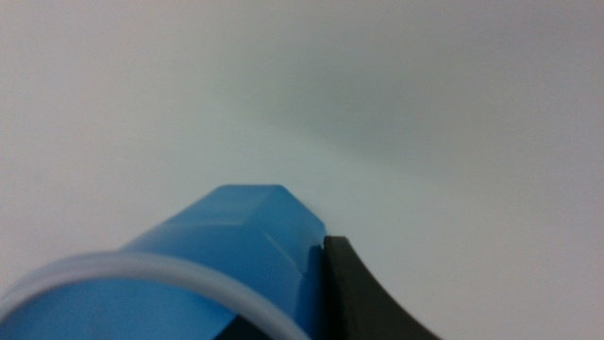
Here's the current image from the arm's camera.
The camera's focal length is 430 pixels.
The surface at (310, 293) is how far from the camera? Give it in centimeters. 11.2 cm
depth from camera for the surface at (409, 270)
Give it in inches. 7.2 in
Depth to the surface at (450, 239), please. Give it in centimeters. 18.1 cm
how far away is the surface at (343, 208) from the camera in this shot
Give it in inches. 7.2 in
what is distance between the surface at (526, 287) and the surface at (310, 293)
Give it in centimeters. 11.5 cm
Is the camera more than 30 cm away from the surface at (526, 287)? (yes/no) no
